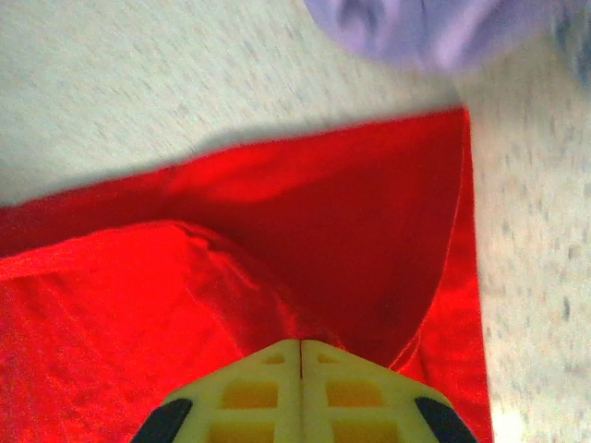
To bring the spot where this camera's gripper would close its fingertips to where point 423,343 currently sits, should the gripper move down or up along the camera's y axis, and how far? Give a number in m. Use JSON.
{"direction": "down", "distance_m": 0.024}

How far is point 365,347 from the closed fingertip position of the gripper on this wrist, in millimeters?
93

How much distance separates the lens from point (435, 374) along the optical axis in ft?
0.571

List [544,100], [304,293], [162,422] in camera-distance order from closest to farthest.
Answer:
1. [162,422]
2. [544,100]
3. [304,293]

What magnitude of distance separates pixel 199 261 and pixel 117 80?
17.6 centimetres

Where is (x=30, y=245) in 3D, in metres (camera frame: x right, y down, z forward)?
(-0.246, 0.018, 0.330)

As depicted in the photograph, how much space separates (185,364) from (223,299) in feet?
0.252

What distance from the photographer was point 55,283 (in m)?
0.355

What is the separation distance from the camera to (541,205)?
0.500 ft

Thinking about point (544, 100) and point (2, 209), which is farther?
point (2, 209)

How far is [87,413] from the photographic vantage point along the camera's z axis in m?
0.335

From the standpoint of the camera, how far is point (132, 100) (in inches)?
11.46

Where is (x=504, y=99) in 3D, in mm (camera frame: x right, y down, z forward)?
(92, -56, 158)

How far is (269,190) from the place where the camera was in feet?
0.723

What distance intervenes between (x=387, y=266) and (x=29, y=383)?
1.394ft

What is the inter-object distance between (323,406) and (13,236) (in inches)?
15.81

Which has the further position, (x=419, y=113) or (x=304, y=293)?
(x=304, y=293)

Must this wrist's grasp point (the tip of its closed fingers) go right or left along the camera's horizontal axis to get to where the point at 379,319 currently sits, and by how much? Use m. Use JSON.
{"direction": "right", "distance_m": 0.040}

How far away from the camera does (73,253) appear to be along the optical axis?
296 mm

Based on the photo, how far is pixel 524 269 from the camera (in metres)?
0.156

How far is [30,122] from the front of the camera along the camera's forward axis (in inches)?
15.06

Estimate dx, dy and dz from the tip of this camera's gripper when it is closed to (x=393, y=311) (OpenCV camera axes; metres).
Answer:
(0.046, 0.008, 0.085)

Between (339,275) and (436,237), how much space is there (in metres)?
0.053

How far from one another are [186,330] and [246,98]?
173 mm

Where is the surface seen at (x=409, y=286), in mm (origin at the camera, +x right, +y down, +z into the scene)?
(54, 30, 175)

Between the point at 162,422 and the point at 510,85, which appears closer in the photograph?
the point at 162,422

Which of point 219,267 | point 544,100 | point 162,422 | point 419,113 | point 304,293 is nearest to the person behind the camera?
point 162,422
